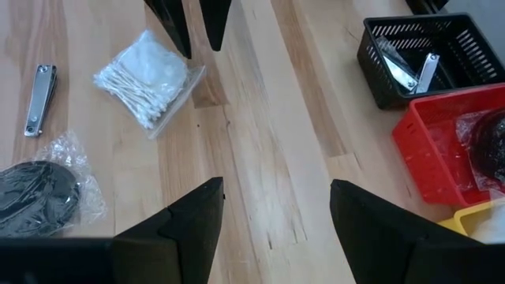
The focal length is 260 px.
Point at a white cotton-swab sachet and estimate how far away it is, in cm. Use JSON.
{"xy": [147, 77], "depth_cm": 27.8}
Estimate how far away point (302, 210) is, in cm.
26.2
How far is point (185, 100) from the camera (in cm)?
29.3
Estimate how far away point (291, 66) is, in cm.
33.2
